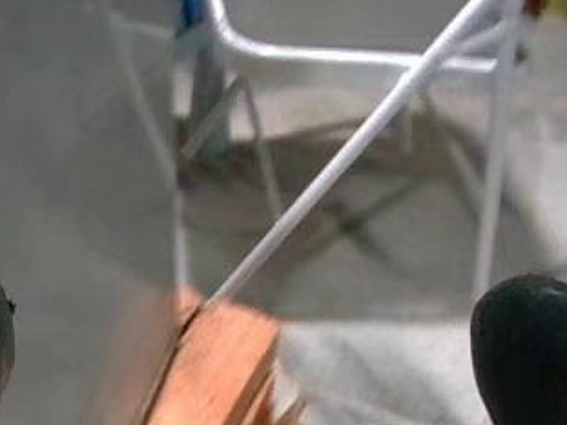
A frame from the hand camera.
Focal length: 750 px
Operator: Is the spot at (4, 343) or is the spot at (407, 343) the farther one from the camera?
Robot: spot at (407, 343)
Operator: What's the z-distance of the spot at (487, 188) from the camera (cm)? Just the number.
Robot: 102.7
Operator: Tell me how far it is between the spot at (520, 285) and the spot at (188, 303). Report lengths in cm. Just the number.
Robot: 77.6
